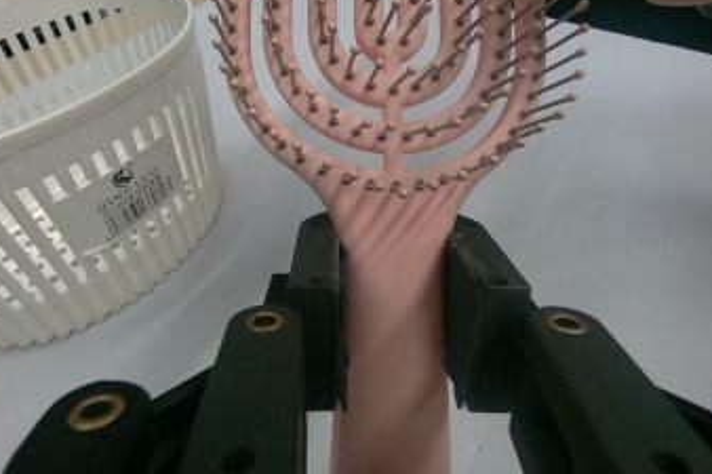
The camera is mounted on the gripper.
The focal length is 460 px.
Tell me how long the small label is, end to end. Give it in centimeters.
About 4.9 centimeters, I think.
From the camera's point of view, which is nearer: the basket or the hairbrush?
It's the hairbrush.
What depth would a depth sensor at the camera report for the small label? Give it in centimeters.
About 16.4 centimeters.
